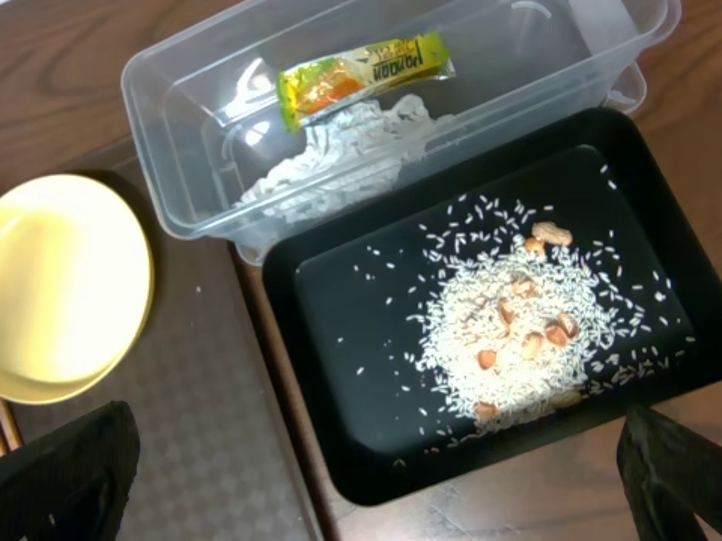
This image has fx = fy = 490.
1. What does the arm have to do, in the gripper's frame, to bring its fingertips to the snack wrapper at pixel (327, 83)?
Left: 3.6 centimetres, up: 4.6 centimetres, forward: 31.9 centimetres
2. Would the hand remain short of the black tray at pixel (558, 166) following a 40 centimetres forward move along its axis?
No
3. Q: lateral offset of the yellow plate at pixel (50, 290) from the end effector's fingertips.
Left: 27.5 centimetres
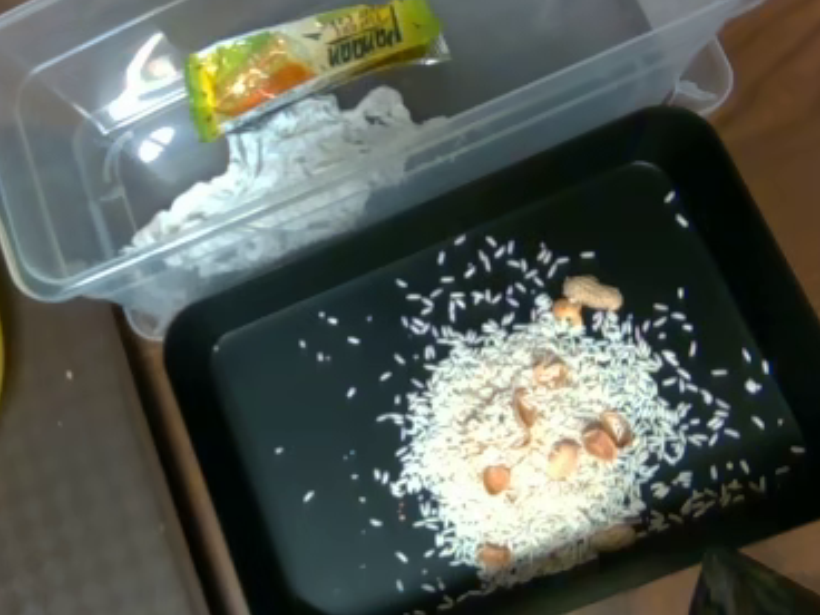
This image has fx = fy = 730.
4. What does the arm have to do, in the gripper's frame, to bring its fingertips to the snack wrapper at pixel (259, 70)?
Left: 3.6 centimetres, up: 4.6 centimetres, forward: 31.9 centimetres
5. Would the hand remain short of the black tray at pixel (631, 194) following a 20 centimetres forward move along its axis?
Yes
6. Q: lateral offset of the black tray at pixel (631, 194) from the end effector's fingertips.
Right: 15.0 centimetres
